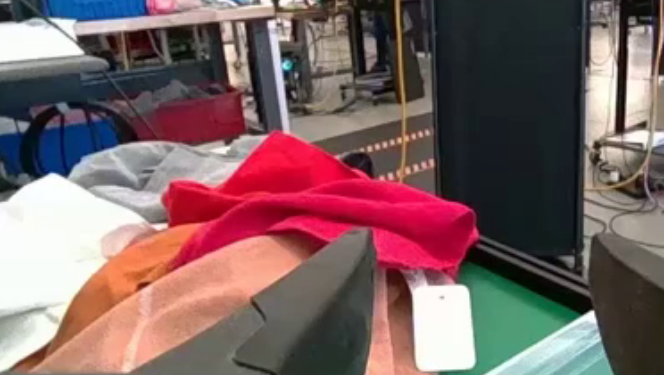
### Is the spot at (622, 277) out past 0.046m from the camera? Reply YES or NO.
YES.

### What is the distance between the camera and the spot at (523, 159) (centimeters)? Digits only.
206.5

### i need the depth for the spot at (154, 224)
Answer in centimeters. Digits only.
63.2

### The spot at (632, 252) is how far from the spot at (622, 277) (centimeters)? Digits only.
0.5

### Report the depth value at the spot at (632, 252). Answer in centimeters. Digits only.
8.7

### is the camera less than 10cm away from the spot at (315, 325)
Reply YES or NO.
YES.

